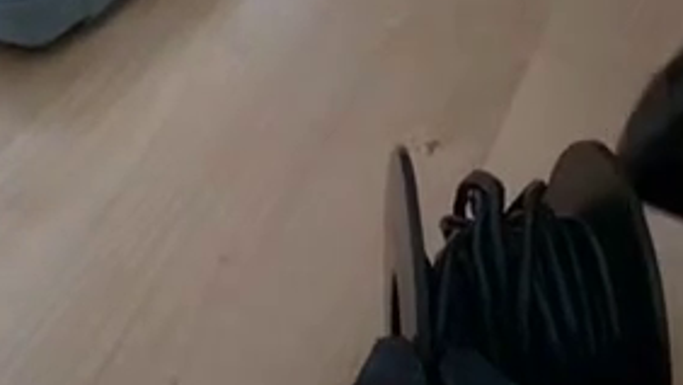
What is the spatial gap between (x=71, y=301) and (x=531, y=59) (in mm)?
155

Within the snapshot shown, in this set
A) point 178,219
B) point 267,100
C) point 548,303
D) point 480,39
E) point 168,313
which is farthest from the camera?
point 480,39

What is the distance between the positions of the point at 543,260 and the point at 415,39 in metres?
0.15

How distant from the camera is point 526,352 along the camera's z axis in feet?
0.37

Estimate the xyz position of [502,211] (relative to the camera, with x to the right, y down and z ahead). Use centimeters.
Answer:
(2.7, 0.3, 13.0)

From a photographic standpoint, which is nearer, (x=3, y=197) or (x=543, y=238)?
(x=543, y=238)

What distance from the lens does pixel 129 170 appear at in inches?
8.59

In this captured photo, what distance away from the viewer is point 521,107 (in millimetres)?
233

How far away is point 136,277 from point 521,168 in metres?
0.10

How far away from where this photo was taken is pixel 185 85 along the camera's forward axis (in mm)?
246

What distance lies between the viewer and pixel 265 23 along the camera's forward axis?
0.27m

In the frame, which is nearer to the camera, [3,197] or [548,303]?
[548,303]

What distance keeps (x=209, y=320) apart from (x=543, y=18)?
0.16 m

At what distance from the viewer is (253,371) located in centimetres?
16.9

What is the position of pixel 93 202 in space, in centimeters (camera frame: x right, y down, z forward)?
(-6.6, 0.3, 20.9)

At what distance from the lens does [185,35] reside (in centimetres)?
26.6

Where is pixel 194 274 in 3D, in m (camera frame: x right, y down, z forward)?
(-0.035, 0.020, 0.190)

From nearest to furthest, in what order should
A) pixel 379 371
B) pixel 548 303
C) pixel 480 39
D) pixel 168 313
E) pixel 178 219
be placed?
1. pixel 379 371
2. pixel 548 303
3. pixel 168 313
4. pixel 178 219
5. pixel 480 39

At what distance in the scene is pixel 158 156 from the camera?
0.22m

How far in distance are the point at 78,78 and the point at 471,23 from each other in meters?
0.13

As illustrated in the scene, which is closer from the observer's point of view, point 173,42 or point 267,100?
point 267,100

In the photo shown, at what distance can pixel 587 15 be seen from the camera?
268 millimetres
